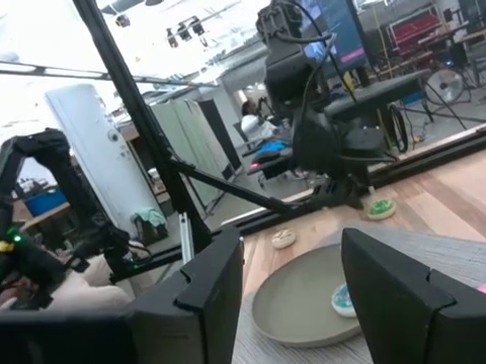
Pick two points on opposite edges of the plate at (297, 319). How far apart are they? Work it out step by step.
True size ≈ 10.8 cm
Edges: (252, 314), (331, 294)
Size in the image = √((331 − 252)² + (314 − 294)²) = 81 px
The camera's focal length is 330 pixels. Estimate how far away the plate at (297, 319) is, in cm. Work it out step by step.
Depth = focal length × true size / size in the image = 330 × 10.8 / 81 = 44.0 cm
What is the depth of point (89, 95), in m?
3.486
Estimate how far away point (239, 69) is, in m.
4.917
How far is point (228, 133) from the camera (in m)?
5.027
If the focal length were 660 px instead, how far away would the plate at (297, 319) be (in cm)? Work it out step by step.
Depth = focal length × true size / size in the image = 660 × 10.8 / 81 = 88.0 cm
